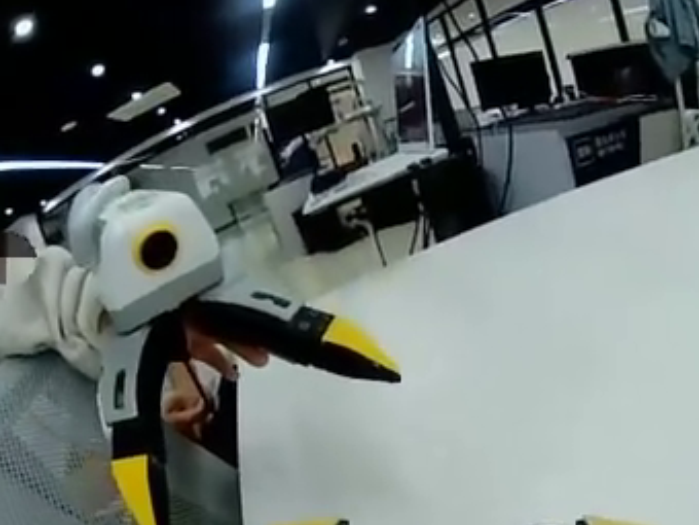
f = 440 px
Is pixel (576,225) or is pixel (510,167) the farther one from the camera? pixel (510,167)
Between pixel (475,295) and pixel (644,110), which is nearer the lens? pixel (475,295)
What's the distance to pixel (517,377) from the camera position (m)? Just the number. 0.290
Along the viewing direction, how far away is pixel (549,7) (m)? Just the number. 3.133
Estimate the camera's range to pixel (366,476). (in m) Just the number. 0.257
